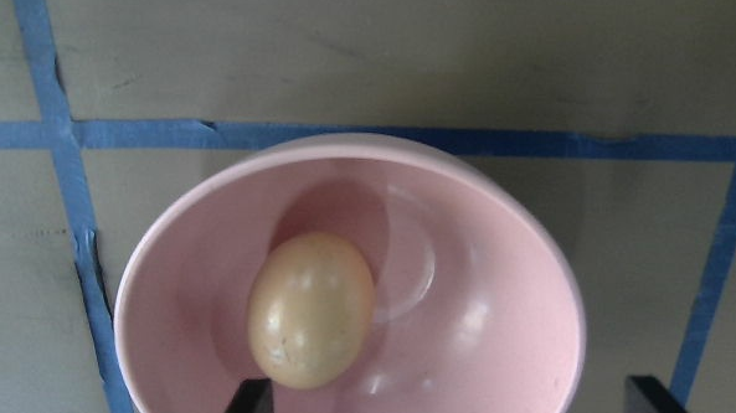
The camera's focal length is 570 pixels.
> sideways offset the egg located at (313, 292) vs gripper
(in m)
left by 0.040 m
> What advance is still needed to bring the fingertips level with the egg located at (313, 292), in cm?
about 2.7 cm
